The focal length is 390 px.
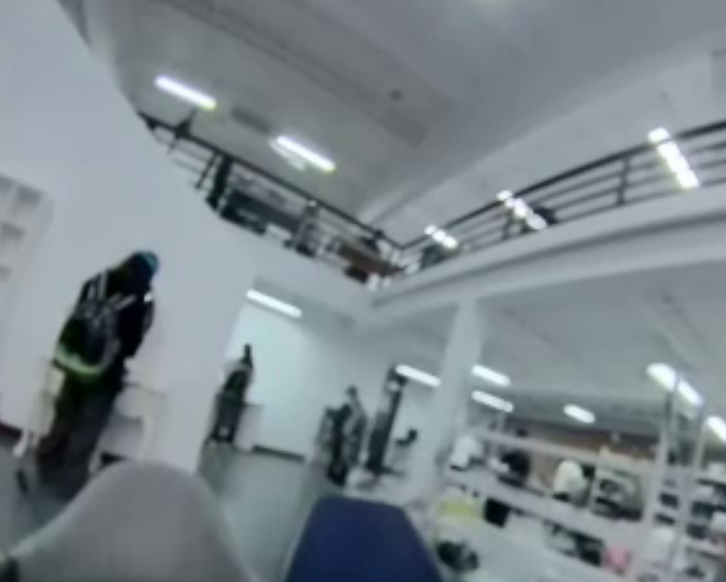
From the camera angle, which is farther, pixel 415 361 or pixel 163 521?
pixel 415 361

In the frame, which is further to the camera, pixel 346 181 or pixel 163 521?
pixel 346 181

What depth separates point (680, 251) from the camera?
1.84 metres

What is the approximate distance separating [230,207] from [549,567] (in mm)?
5626

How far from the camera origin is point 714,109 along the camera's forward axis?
7.910 feet

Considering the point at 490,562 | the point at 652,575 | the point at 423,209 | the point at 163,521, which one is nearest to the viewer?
the point at 163,521

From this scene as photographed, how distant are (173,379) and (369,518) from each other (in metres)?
2.99

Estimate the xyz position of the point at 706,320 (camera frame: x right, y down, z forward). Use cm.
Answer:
(287.7, 7.8, 248.5)

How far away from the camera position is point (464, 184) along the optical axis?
793.9cm

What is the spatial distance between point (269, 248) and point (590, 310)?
400.4 cm

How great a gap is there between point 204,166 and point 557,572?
6.39m

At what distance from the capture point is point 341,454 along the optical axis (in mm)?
5938

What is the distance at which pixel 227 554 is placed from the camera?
72.4 centimetres

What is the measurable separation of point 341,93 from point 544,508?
7140mm

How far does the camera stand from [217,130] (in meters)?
8.33

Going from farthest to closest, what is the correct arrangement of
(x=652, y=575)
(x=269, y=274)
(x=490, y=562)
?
(x=269, y=274) → (x=490, y=562) → (x=652, y=575)

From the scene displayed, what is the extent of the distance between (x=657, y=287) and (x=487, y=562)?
9.270 feet

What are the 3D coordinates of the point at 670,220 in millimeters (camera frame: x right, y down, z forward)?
(1798, -554, 1927)

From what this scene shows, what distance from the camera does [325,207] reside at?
5960mm

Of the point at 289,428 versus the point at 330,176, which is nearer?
the point at 289,428

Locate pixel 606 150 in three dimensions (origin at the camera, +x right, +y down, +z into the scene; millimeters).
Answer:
(3670, -2493, 5504)

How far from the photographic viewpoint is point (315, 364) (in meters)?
6.40

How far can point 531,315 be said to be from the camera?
4104mm
